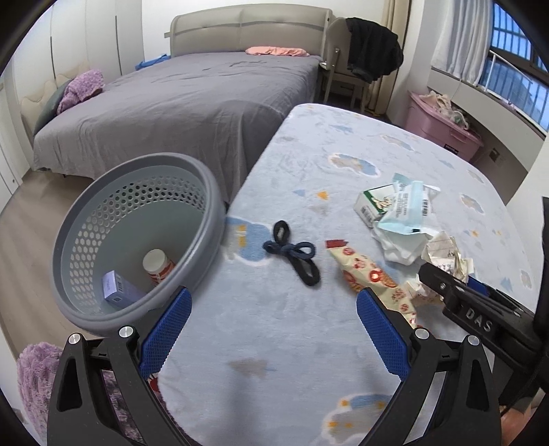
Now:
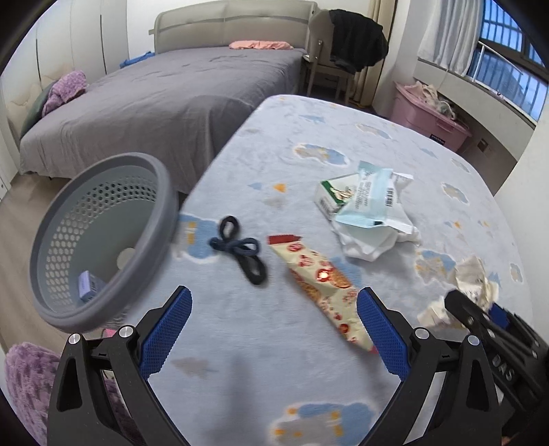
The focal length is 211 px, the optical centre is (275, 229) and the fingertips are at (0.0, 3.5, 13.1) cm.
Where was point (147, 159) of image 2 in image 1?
[188, 160]
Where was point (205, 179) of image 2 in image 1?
[249, 183]
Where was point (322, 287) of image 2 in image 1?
[374, 286]
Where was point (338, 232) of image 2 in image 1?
[379, 238]
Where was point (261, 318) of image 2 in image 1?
[316, 317]
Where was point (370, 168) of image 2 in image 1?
[403, 180]
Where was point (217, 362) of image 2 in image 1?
[275, 361]
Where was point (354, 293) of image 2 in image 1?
[400, 291]
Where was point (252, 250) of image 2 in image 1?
[307, 253]
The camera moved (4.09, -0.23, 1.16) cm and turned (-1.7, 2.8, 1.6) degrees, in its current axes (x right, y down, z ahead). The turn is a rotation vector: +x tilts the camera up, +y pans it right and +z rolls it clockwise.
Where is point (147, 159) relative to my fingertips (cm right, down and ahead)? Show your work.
In image 1: (188, 160)
Lens distortion: too large to triangulate
Depth by eye ≈ 23.6 cm
Right of the camera ≈ -17.3 cm
Down from the camera ≈ -9.5 cm
From the fingertips = (right, down, depth) − fingertips = (-17.3, -9.5, 23.6) − (0.0, 3.5, 13.1) = (-17.3, -13.0, 10.5) cm
Would closing now pinch that exact spot? no
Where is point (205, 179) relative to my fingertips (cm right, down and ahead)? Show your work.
In image 1: (249, 183)
Lens distortion: too large to triangulate
Depth by eye ≈ 25.5 cm
Right of the camera ≈ -8.9 cm
Down from the camera ≈ -6.5 cm
From the fingertips = (right, down, depth) − fingertips = (-8.9, -6.5, 25.5) − (0.0, 3.5, 13.1) = (-8.9, -10.0, 12.4) cm
Would closing now pinch that exact spot? no
